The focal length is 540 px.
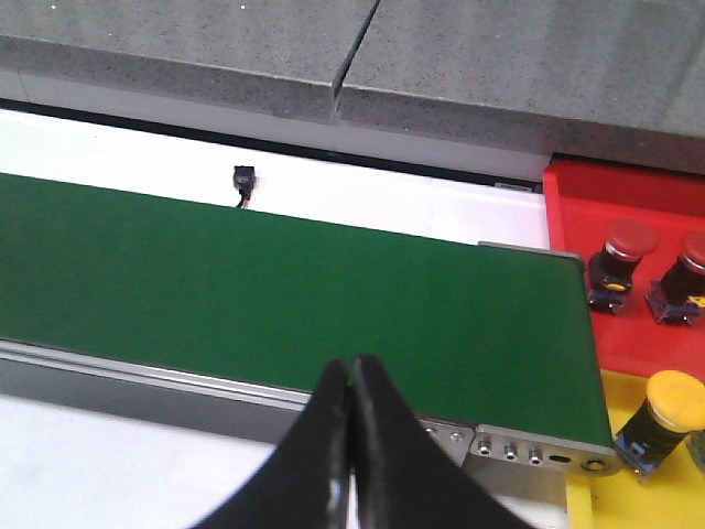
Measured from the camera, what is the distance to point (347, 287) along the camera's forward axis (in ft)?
1.236

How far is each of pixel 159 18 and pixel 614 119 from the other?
485mm

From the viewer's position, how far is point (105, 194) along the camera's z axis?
432 millimetres

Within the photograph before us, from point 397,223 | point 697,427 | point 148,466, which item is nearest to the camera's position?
point 697,427

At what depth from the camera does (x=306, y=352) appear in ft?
1.108

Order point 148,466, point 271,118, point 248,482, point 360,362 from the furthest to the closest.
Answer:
point 271,118, point 148,466, point 360,362, point 248,482

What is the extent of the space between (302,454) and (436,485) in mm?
19

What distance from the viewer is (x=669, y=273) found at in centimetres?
44.0

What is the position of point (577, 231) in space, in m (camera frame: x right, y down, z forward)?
(0.222, -0.019, 0.529)

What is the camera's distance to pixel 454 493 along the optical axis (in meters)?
0.067

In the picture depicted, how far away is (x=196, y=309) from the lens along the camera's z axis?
0.357 metres

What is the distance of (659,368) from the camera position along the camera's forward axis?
38.8 cm

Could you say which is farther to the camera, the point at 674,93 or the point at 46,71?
the point at 46,71

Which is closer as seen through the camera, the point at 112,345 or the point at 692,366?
the point at 112,345

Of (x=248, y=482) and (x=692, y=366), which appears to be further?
(x=692, y=366)

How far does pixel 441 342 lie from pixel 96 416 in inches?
9.45

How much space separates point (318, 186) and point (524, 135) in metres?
0.209

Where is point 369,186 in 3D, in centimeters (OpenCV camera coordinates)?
(2.1, -6.8, 56.7)

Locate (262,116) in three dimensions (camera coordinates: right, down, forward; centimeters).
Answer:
(-9.2, -14.4, 57.7)

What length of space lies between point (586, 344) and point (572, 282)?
52mm

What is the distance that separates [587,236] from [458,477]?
506mm

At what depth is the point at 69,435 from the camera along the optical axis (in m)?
0.364

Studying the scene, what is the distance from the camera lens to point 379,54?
57.4 cm
